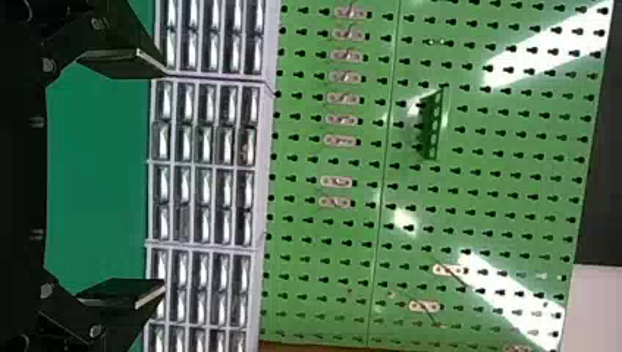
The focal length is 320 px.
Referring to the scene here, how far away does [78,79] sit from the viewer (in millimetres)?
436

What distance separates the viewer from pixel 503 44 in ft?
2.426

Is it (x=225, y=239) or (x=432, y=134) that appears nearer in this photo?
(x=225, y=239)

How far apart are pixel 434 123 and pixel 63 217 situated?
0.704 metres

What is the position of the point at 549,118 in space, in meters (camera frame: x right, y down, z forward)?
(0.568, -0.147, 0.752)

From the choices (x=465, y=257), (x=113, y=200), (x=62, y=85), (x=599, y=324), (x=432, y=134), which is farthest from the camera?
(x=599, y=324)

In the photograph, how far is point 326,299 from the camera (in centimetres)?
80.4

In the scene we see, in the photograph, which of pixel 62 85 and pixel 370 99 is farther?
pixel 370 99

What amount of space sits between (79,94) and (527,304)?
103.6cm

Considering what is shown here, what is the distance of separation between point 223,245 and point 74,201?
270mm

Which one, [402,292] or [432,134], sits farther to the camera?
[402,292]

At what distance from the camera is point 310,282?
797 millimetres

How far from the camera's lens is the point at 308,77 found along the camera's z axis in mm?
753

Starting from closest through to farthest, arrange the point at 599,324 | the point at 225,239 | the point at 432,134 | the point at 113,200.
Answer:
the point at 113,200 → the point at 225,239 → the point at 432,134 → the point at 599,324

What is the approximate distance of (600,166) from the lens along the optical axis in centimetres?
83.2

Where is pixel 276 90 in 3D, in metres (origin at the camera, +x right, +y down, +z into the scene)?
(-0.086, -0.213, 0.758)

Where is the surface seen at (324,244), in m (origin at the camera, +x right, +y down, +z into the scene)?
(0.031, 0.162, 0.787)

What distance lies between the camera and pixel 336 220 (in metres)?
0.782

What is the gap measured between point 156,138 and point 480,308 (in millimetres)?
861

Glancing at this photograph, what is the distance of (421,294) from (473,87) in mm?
522

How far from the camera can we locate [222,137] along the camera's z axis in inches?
23.78

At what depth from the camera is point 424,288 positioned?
79.8 centimetres

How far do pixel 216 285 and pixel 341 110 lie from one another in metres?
0.477
